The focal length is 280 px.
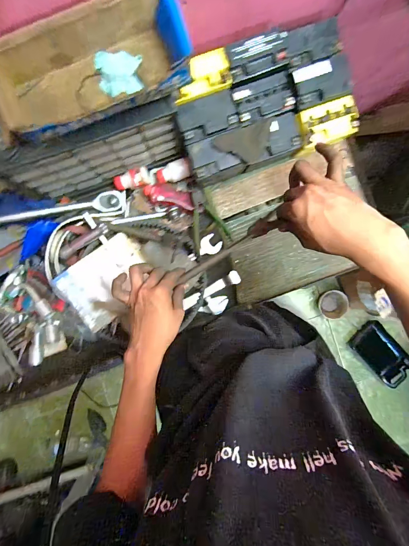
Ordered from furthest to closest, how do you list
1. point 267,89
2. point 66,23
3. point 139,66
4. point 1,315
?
point 1,315 → point 267,89 → point 139,66 → point 66,23

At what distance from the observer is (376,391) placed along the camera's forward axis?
1.42m

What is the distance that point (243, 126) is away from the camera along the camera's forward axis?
1.746 ft

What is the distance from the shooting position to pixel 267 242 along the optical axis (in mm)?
644

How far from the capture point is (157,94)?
388 millimetres

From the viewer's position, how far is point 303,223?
346mm

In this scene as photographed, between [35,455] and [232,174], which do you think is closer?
[232,174]

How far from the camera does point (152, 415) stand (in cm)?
40.7

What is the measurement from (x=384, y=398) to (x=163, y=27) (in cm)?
167.9

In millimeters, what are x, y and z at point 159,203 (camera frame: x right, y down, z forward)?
(-98, -151, 608)

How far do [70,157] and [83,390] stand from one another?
1.32 metres

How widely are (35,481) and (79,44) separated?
1688mm

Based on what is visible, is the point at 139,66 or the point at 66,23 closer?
the point at 66,23

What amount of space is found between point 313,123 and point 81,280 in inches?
21.70

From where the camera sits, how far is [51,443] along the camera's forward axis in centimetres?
136.9

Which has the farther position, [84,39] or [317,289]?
[317,289]

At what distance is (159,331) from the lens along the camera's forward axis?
0.41 metres

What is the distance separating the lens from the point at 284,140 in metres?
0.56

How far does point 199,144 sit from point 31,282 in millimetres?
443

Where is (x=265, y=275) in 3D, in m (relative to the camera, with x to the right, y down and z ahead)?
(0.144, 0.006, 0.659)

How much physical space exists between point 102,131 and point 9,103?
0.389 ft

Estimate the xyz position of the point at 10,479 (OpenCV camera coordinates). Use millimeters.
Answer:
(-858, 913, 1242)

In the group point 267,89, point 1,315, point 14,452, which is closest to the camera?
point 267,89
